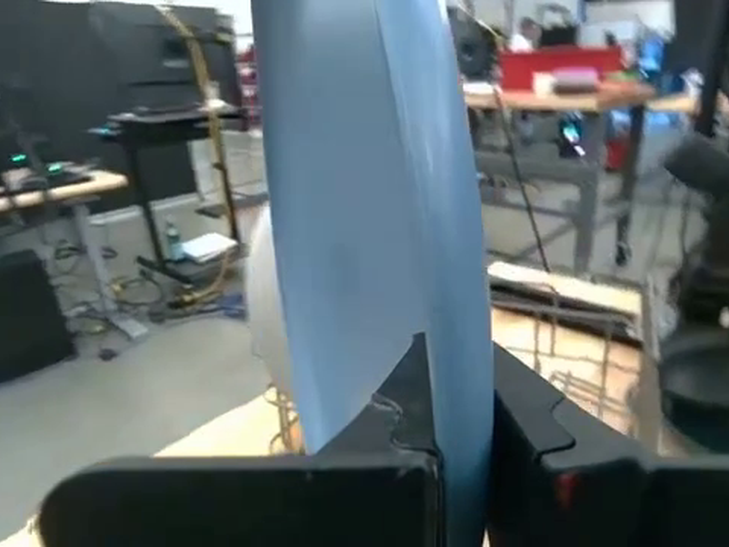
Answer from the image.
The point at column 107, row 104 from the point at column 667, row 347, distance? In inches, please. 95.6 in
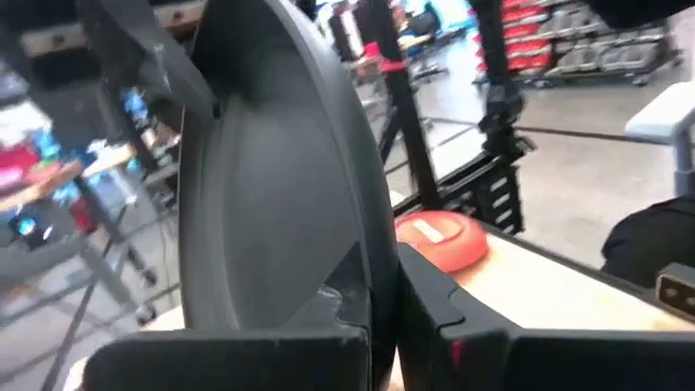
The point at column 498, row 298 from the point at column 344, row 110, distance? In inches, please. 19.1 in
